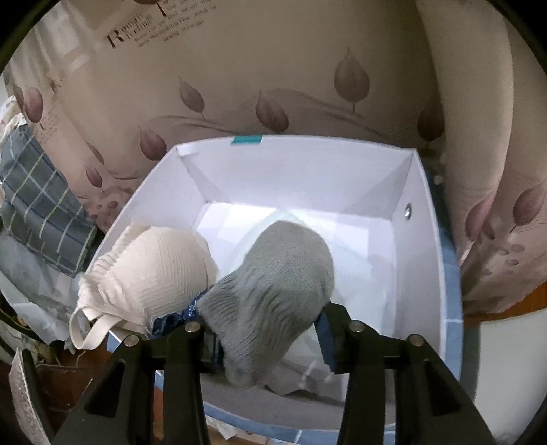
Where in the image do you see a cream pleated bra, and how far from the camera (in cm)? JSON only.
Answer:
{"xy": [150, 277], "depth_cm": 16.1}

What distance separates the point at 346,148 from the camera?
0.621 feet

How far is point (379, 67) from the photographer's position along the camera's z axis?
0.625 feet

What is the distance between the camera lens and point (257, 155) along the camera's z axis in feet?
0.756

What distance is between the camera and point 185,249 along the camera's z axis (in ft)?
0.673

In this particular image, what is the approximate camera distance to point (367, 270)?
0.747 feet

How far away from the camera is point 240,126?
0.376 metres

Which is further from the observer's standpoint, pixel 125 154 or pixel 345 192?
pixel 125 154

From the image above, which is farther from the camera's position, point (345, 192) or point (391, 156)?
point (345, 192)

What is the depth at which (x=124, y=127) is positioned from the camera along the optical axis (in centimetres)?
33.9

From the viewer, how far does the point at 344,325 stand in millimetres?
82

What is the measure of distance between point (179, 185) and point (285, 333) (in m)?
0.253

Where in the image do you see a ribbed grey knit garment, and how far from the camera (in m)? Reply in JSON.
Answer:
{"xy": [274, 281], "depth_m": 0.084}

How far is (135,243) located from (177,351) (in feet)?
0.514

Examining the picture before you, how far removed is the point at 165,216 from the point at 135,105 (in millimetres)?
294

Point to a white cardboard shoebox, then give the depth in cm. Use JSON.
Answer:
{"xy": [424, 240], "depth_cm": 13.4}

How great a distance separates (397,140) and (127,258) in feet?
1.376

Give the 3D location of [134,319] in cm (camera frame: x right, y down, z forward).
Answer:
(-11.2, 7.0, 13.4)

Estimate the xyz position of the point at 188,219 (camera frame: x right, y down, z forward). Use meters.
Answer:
(-0.124, -0.020, 0.294)

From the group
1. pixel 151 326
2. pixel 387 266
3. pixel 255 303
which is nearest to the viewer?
pixel 255 303
